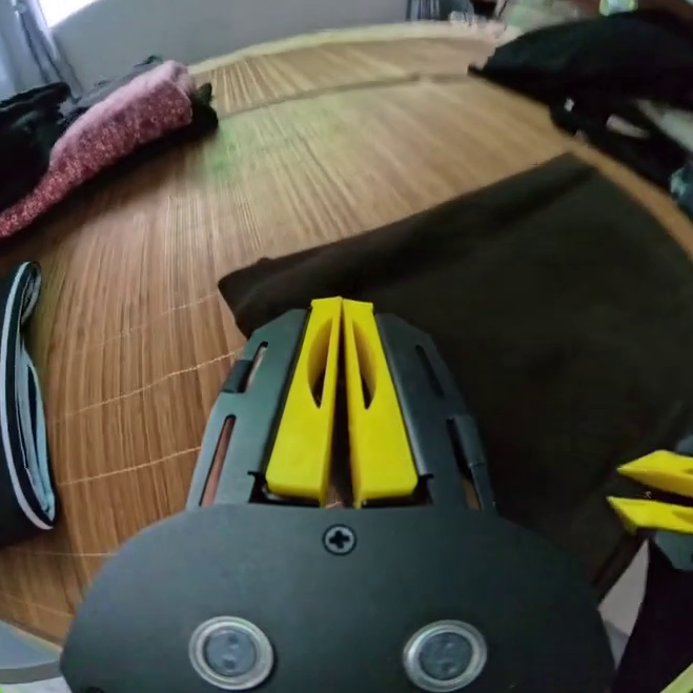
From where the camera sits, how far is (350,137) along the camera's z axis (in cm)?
34.3

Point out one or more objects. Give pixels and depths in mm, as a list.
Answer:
- brown pants [556, 300]: 188 mm
- bamboo mat [178, 237]: 284 mm

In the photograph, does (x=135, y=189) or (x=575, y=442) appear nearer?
(x=575, y=442)

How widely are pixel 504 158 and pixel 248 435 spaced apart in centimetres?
43.2

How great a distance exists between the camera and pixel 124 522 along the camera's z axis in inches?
6.58

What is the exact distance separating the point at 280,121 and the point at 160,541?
0.53m

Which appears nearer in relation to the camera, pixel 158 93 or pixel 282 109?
pixel 158 93

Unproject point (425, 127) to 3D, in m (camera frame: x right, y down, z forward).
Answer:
(0.119, -0.315, 0.349)

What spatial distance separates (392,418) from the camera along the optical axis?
0.08m

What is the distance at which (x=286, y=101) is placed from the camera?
16.68 inches

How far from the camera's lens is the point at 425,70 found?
1.583 ft

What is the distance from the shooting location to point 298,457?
69mm

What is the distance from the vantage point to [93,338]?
0.776ft

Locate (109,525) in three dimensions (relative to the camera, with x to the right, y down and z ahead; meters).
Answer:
(-0.181, 0.147, 0.164)

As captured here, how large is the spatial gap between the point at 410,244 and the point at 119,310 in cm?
28.6

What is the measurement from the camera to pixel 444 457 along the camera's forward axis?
0.07 metres

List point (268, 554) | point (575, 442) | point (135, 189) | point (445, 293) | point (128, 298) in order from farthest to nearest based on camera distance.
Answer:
1. point (135, 189)
2. point (128, 298)
3. point (445, 293)
4. point (575, 442)
5. point (268, 554)

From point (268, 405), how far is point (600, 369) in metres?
0.21
